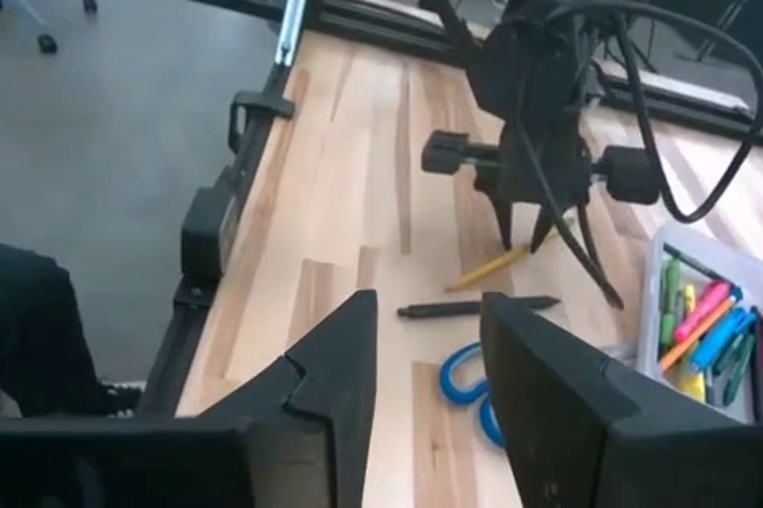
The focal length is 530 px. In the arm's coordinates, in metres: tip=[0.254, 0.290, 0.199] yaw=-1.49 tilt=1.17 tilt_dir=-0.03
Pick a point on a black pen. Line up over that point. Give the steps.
Black pen: at (437, 308)
Going straight down, the gripper lands: below the image
Error right in the image ~ 0.092 m
Error up in the image ~ 0.174 m
Image right, in the arm's axes = (cos(yaw), sin(yaw)) = (cos(-1.49), sin(-1.49)) = (0.081, -0.997)
Image up, in the arm's axes = (-sin(yaw), cos(yaw)) = (0.997, 0.081)
Move = error right * image right + error up * image up = 0.092 * (0.081, -0.997) + 0.174 * (0.997, 0.081) = (0.181, -0.078) m
Target = tip + move = (0.254, 0.290) + (0.181, -0.078) = (0.435, 0.212) m
Length of the move = sqrt(0.181**2 + (-0.078)**2) = 0.197 m
Lined up already (within 0.02 m)? 0.197 >= 0.02, so no
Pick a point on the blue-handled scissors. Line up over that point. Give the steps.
Blue-handled scissors: at (466, 395)
Going straight down, the gripper lands: below the image
Error right in the image ~ 0.106 m
Error up in the image ~ 0.103 m
Image right, in the arm's axes = (cos(yaw), sin(yaw)) = (cos(-1.49), sin(-1.49)) = (0.081, -0.997)
Image up, in the arm's axes = (-sin(yaw), cos(yaw)) = (0.997, 0.081)
Move = error right * image right + error up * image up = 0.106 * (0.081, -0.997) + 0.103 * (0.997, 0.081) = (0.111, -0.097) m
Target = tip + move = (0.254, 0.290) + (0.111, -0.097) = (0.365, 0.193) m
Length of the move = sqrt(0.111**2 + (-0.097)**2) = 0.147 m
Lined up already (within 0.02 m)? 0.147 >= 0.02, so no
